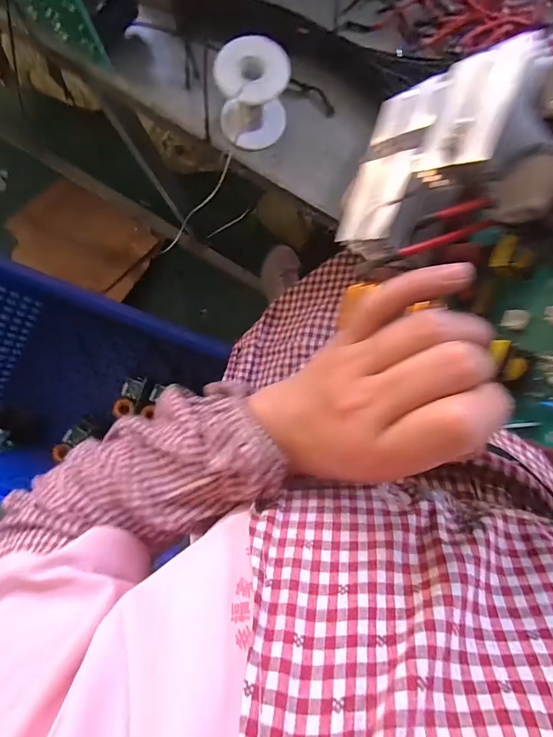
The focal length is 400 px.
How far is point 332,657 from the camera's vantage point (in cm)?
15.8

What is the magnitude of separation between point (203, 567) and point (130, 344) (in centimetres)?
93.0

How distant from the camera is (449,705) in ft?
0.488

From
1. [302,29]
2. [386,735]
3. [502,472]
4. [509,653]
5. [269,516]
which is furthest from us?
[302,29]

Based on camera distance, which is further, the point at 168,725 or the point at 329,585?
the point at 329,585

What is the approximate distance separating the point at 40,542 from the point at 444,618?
229 millimetres

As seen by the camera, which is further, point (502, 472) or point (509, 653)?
point (502, 472)

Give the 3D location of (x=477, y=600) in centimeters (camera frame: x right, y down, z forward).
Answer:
(9.1, 10.5, 18.0)

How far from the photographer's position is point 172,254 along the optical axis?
3.539 feet

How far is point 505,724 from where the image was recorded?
0.465ft

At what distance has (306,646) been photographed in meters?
0.162

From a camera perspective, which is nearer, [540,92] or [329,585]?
[540,92]

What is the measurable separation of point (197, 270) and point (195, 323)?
15.1cm

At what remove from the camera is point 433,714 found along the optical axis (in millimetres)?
145

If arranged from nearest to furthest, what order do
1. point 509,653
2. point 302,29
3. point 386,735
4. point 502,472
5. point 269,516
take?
point 386,735, point 509,653, point 269,516, point 502,472, point 302,29

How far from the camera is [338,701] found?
0.147m

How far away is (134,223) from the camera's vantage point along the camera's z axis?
3.428ft

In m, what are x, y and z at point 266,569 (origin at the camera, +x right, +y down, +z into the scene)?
(-0.005, 0.094, 0.186)

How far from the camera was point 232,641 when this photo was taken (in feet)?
0.547

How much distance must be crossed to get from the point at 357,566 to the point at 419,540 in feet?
0.128

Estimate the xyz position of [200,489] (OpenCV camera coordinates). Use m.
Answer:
(-0.046, 0.073, 0.240)

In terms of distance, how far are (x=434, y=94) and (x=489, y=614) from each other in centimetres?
23.8

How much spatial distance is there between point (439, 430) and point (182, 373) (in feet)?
3.216
